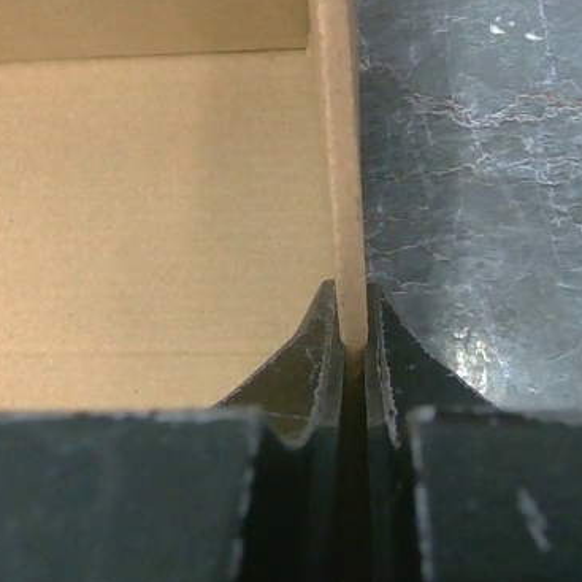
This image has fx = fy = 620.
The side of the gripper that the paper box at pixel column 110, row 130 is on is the left.
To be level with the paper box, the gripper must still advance five centimetres.
